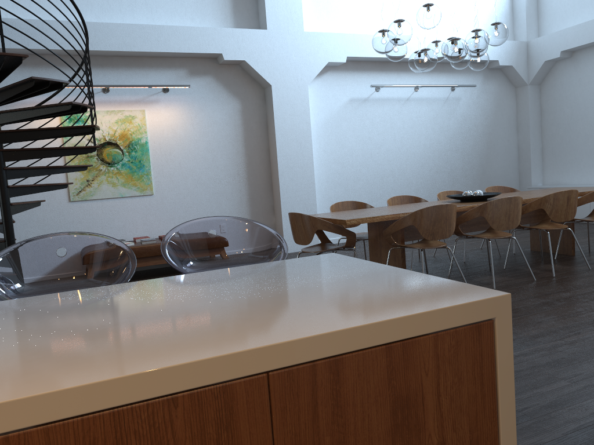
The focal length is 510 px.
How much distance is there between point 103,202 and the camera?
23.3 ft

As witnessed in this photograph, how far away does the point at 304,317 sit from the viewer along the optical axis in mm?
1142

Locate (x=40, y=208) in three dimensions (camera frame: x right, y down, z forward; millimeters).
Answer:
(-3380, -180, 6789)

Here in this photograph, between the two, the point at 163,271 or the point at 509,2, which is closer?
the point at 163,271

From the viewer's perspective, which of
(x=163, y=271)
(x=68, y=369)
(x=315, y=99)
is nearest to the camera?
(x=68, y=369)

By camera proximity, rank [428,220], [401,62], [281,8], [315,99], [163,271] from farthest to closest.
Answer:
[401,62] > [315,99] > [281,8] > [163,271] > [428,220]

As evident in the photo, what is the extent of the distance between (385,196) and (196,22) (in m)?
4.13

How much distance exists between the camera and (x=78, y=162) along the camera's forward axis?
22.7 feet

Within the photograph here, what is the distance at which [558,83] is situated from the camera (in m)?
9.47

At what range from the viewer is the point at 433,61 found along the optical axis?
530 centimetres

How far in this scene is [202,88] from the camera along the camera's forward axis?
24.8 ft

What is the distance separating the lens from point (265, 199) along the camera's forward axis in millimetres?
8039

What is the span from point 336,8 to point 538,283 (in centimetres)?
561

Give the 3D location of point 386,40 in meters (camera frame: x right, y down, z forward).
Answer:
(0.88, -1.79, 5.06)

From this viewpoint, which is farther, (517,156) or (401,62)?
(517,156)

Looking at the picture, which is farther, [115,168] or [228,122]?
[228,122]

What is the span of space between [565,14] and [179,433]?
1050 cm

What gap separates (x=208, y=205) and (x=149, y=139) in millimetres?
1266

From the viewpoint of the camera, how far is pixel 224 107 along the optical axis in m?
7.70

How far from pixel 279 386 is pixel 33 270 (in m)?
1.43

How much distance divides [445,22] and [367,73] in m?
1.92

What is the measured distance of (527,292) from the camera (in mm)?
4508

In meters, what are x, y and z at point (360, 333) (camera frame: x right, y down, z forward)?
(0.13, 0.23, 1.05)
